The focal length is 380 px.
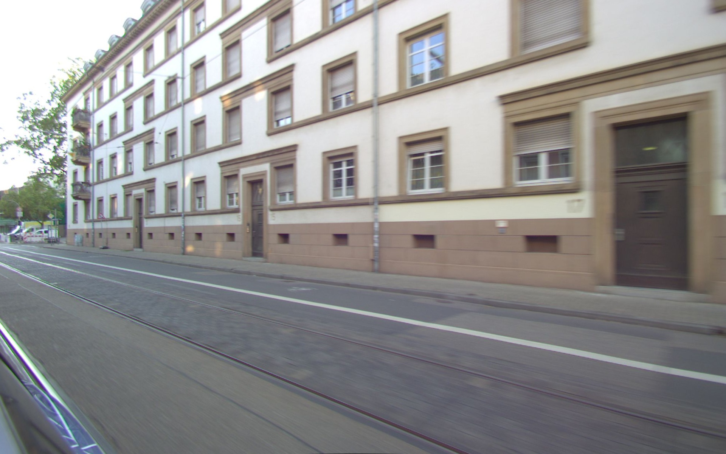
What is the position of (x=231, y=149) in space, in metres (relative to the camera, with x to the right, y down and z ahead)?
(-6.19, -3.63, 18.54)

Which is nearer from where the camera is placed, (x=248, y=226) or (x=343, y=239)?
(x=343, y=239)

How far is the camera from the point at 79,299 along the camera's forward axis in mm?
8590

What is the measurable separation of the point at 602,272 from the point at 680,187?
2.22m

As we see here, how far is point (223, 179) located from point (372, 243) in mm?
10147

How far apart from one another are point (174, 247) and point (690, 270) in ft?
76.1

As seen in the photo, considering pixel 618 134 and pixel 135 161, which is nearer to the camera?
pixel 618 134

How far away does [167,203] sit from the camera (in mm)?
23642

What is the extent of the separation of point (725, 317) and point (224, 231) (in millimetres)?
17951

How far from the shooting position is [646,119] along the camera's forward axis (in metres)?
7.97

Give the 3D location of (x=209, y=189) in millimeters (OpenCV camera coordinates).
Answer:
(-7809, -1859, 19904)

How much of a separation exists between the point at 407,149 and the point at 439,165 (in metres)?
1.23

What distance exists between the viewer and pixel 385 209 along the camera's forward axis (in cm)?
1224

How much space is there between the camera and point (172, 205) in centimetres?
2341

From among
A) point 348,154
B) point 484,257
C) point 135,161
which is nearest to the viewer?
point 484,257

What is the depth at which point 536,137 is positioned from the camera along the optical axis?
9366 millimetres

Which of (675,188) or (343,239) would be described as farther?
(343,239)

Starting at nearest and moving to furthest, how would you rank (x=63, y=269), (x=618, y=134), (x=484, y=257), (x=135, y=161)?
(x=618, y=134) < (x=484, y=257) < (x=63, y=269) < (x=135, y=161)

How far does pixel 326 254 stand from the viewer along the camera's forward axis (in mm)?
14072

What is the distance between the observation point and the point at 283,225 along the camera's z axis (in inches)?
622

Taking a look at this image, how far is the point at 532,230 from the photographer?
30.4 feet

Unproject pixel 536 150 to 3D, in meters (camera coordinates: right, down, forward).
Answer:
(4.47, -1.83, 9.41)

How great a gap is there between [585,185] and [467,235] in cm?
305
